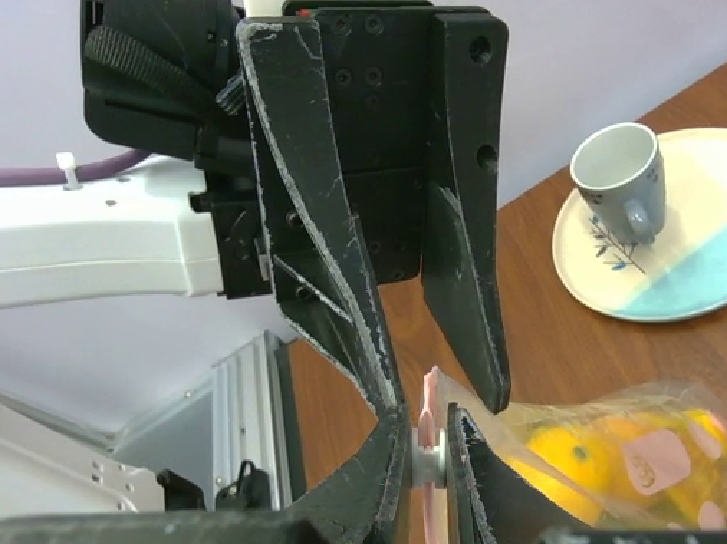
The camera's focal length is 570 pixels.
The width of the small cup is 7.0 centimetres.
